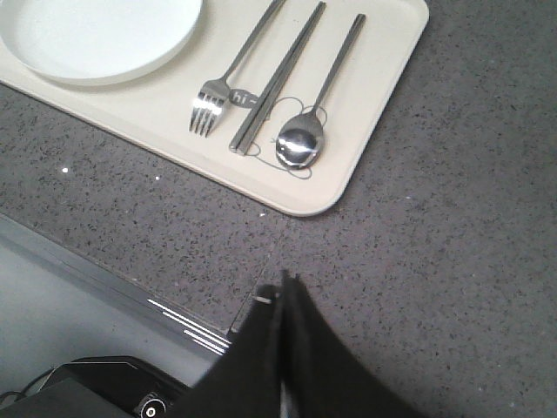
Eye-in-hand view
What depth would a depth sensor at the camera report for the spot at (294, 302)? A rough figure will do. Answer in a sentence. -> The camera is 10 cm from the spot at (294, 302).
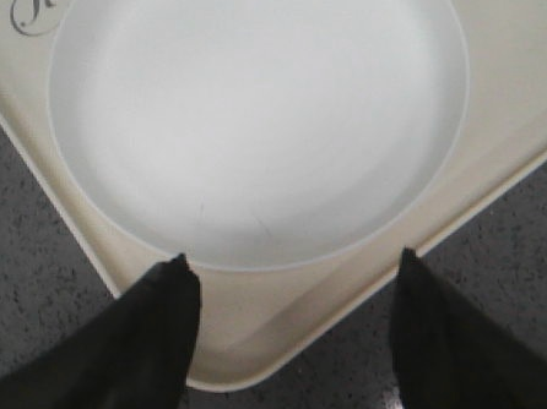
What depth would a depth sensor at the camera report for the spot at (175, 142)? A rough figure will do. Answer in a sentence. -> The camera is 27 cm from the spot at (175, 142).
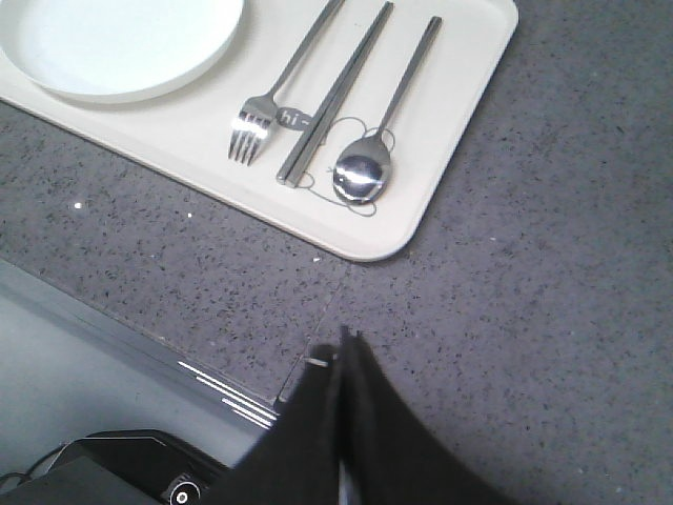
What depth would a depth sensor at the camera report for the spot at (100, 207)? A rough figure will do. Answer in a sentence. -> The camera is 34 cm from the spot at (100, 207).
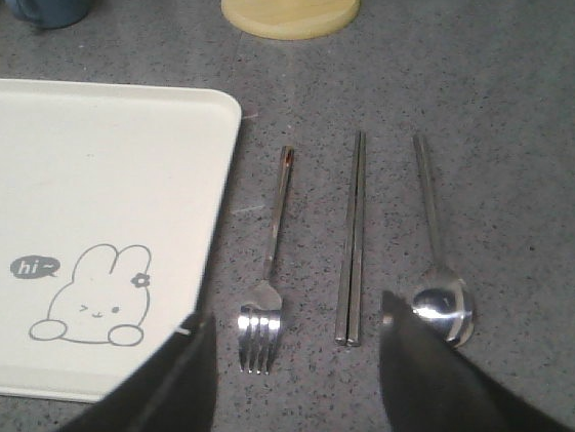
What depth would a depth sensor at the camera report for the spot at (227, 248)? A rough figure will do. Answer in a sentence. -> The camera is 34 cm from the spot at (227, 248).
